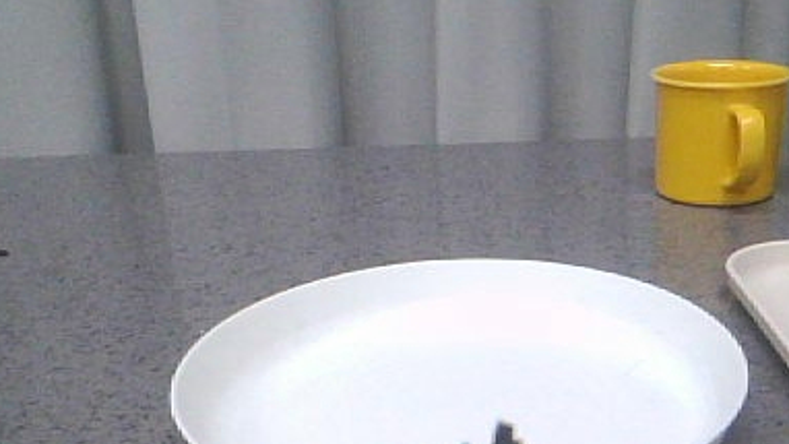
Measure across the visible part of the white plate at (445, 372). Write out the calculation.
Physical span ≈ 17.6 cm
Edge pixels: (172, 421), (748, 378)
Span in the image = √((748 - 172)² + (421 - 378)²) = 578 px
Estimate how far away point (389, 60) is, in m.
0.697
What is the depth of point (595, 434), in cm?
32.0
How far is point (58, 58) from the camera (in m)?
0.666
